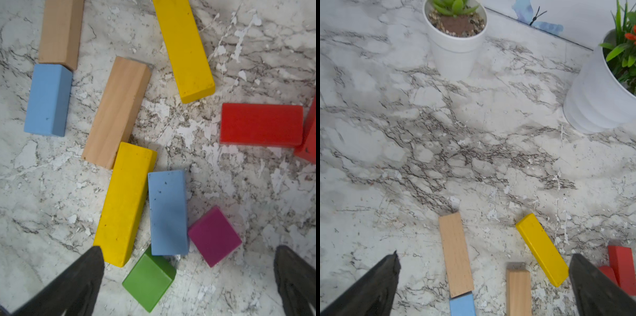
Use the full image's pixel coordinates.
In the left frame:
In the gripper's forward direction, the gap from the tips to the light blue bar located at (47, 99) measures 0.10 m.
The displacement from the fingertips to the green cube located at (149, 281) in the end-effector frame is 0.03 m left, 0.05 m down and 0.02 m forward.
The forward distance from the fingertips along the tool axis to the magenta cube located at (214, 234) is 0.03 m.
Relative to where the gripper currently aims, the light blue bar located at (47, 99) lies 0.12 m left and 0.06 m up.
